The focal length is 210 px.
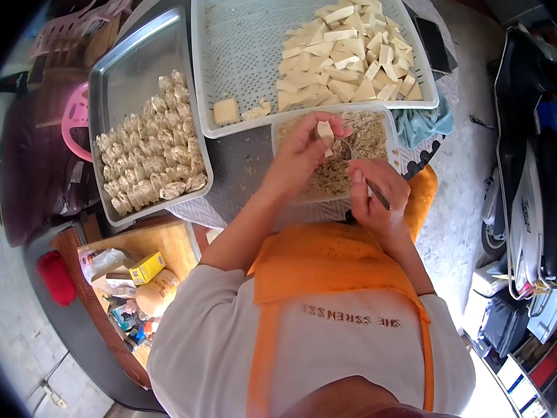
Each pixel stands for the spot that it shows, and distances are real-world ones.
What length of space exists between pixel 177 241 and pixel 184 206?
237 mm

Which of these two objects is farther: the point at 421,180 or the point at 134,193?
the point at 421,180

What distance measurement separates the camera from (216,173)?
41.5 centimetres

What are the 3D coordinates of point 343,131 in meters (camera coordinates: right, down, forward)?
(0.096, -0.116, 0.295)

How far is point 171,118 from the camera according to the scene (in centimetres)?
36.1

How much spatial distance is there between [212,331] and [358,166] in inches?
9.11

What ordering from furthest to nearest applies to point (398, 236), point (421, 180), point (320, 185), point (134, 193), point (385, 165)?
point (421, 180), point (134, 193), point (320, 185), point (398, 236), point (385, 165)

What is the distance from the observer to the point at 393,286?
7.47 inches

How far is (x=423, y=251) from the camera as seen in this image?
108.8 cm

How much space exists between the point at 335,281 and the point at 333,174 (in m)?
0.202

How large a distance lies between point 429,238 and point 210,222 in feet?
4.034

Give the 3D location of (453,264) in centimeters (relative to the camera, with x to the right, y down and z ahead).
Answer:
(117.8, 36.3, 104.7)

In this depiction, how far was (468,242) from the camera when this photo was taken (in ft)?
3.307

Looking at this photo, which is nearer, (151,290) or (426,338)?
(426,338)

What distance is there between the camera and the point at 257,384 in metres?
0.126

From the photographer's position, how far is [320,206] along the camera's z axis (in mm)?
415

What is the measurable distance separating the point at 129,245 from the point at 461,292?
2062mm

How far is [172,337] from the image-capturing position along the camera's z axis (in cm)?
15.2

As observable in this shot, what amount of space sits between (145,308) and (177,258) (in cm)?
20.0

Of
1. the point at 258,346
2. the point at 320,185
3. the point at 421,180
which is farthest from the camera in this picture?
the point at 421,180

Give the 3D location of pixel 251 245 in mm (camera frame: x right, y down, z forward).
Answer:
(-40, 54, 311)

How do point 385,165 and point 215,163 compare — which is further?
point 215,163

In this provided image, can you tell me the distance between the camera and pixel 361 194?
0.237 meters
